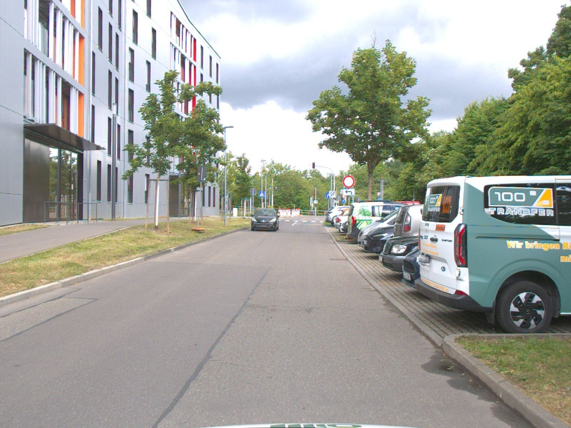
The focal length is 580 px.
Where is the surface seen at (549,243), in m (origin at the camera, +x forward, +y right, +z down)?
(7.11, 3.26, 0.35)

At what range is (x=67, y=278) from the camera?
432 inches

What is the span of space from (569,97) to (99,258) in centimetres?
1946

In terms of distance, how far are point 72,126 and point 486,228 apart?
25.0 meters

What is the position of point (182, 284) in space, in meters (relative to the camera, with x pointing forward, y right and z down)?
(11.18, -2.01, 1.31)

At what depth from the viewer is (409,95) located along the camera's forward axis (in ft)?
93.5

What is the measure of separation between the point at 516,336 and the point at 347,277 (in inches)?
263

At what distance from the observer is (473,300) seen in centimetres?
710

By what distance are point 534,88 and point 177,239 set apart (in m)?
18.3

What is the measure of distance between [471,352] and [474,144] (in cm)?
3188

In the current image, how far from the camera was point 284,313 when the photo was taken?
8.73 meters

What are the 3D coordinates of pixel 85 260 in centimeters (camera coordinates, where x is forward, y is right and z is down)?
(1336, -464, 103)

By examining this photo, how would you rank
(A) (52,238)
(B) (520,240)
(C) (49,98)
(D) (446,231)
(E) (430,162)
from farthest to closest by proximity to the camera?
(E) (430,162), (C) (49,98), (A) (52,238), (D) (446,231), (B) (520,240)

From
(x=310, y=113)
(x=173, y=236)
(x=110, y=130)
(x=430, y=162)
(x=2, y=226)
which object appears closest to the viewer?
(x=2, y=226)

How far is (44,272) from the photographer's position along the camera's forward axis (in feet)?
36.4

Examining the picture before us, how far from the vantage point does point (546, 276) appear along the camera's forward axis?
7.36 m

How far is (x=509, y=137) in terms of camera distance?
27.0 meters

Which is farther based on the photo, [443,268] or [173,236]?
[173,236]

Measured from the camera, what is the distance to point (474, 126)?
1426 inches

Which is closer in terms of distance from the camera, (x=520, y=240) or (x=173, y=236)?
(x=520, y=240)

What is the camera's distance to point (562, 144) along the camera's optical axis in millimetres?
22118

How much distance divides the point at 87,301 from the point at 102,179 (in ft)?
86.4

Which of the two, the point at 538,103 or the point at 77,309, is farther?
the point at 538,103
